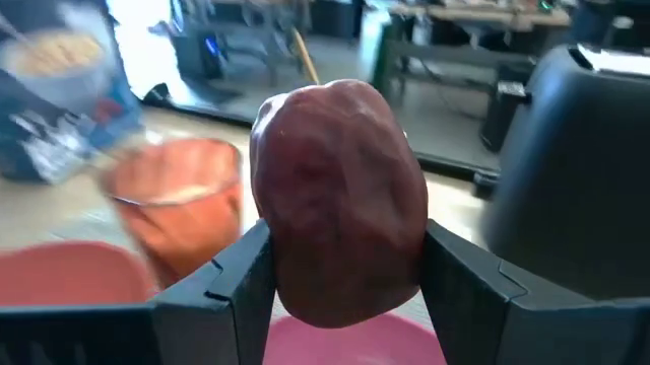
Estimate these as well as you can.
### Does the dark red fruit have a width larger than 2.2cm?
Yes

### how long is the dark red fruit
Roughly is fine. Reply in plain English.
The estimate for the length of the dark red fruit is 7cm.

